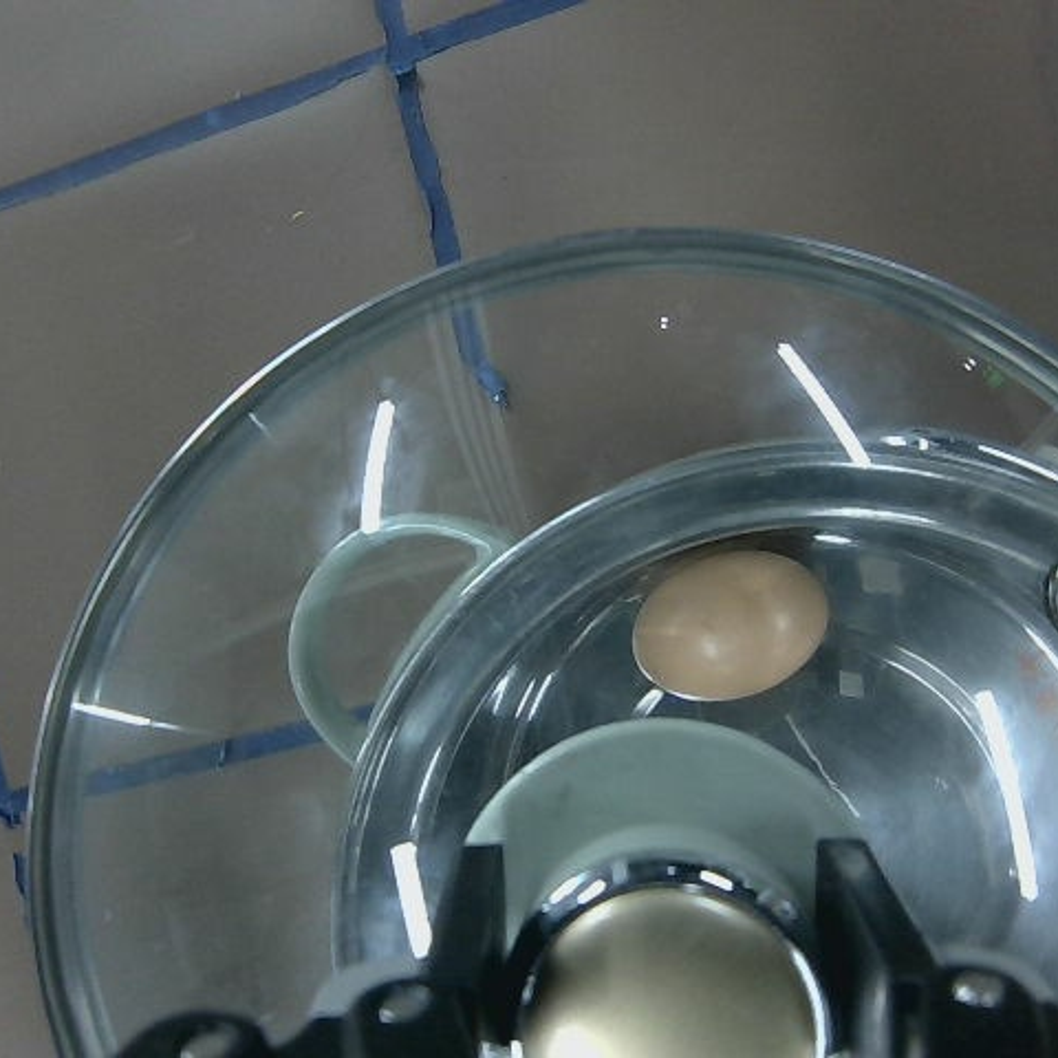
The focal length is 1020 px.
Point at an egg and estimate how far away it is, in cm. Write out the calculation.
Position in the image: (737, 618)
Edges: (635, 624), (827, 624)
Apparent size = 827 - 635 = 192 px
True size ≈ 5.2 cm
Depth = focal length × true size / apparent size = 1020 × 5.2 / 192 = 27.6 cm
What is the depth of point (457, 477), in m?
0.36
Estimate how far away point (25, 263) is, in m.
0.41
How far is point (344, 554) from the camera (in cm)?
29.5
